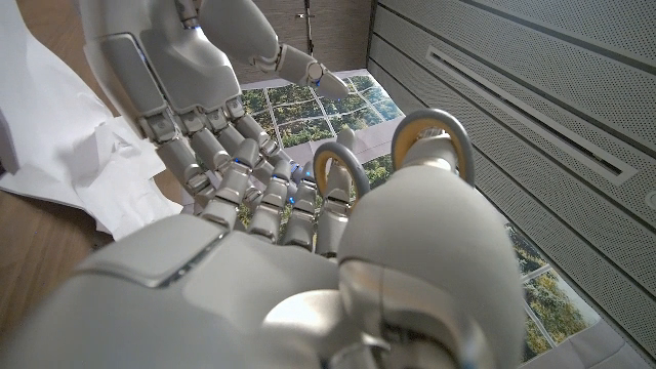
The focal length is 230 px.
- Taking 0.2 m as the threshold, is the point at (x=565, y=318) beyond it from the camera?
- yes
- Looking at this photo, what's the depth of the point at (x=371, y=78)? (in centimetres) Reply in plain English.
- Relative to the camera, the point at (x=371, y=78) sits at a depth of 109.5 cm.
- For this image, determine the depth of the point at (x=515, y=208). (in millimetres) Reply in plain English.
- The point at (x=515, y=208) is at a depth of 1307 mm.
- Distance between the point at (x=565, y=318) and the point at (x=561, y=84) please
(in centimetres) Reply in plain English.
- Going straight from the point at (x=565, y=318) to the point at (x=561, y=84) covers 100.4 cm.
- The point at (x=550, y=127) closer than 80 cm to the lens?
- no
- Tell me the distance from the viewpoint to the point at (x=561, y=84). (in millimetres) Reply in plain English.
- The point at (x=561, y=84) appears at a camera distance of 1008 mm.
